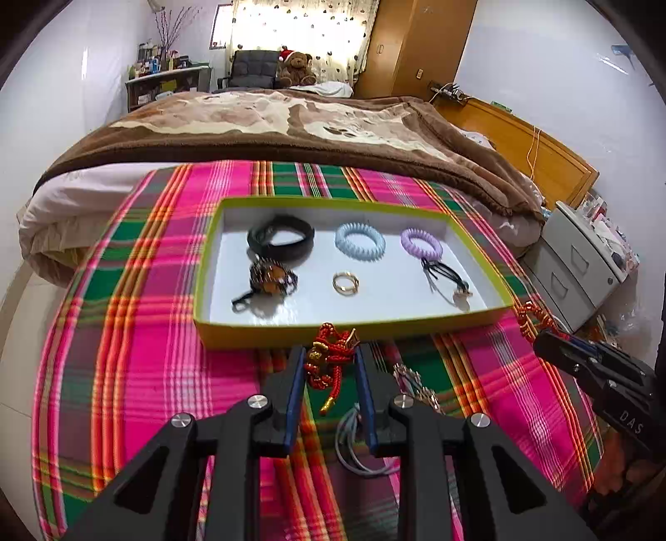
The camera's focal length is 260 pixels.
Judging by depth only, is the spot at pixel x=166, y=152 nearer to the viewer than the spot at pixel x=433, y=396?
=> No.
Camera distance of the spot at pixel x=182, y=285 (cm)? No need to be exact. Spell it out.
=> Nineteen centimetres.
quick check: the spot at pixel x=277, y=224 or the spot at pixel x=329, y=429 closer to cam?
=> The spot at pixel x=329, y=429.
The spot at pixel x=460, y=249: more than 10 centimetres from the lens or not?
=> Yes.
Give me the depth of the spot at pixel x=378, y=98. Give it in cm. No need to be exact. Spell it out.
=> One hundred fifty-three centimetres.
